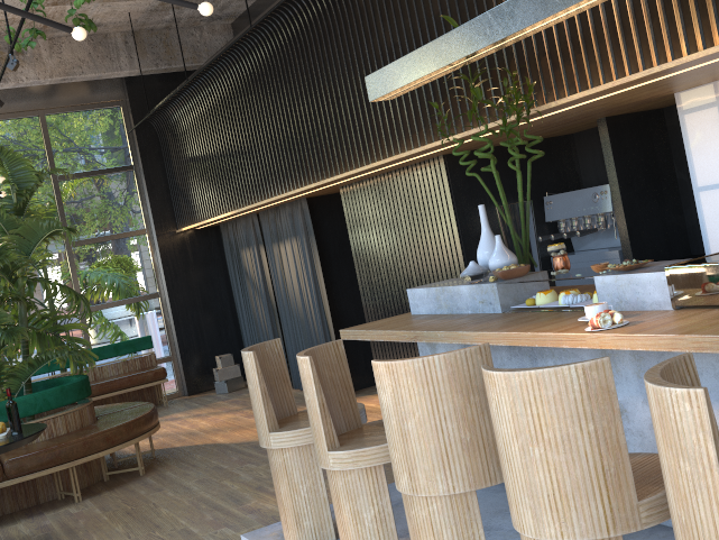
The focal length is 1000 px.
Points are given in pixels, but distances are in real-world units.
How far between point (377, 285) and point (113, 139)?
5.33 meters

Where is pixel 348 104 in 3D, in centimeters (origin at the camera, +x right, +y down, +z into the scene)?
(-8, -124, 749)

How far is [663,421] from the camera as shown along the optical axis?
2.17 meters

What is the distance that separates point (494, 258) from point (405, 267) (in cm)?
328

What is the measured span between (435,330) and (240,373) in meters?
7.86

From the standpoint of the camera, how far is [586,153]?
7.76 meters

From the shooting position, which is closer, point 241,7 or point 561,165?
point 561,165

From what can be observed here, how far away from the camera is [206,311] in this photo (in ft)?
42.3

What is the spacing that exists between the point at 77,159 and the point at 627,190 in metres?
7.95

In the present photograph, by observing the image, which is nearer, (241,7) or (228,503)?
(228,503)

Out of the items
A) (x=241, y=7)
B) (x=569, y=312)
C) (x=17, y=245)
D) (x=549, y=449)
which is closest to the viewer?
(x=549, y=449)

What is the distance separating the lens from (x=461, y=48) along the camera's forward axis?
4755 mm

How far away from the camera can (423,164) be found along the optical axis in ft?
25.2

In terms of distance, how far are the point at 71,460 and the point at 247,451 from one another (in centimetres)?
136

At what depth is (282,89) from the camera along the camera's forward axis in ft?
28.5

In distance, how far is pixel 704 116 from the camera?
5.56 meters

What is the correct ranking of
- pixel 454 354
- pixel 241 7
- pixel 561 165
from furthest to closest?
pixel 241 7 > pixel 561 165 > pixel 454 354

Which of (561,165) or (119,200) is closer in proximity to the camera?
(561,165)

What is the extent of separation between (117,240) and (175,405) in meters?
2.22

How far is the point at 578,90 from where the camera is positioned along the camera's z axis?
5.04 meters

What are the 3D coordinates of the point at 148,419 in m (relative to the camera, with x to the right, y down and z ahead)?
(-1.71, 1.21, 8.46)

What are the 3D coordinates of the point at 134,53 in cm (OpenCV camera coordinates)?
(-266, -257, 1202)

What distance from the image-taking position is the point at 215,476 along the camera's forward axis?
302 inches
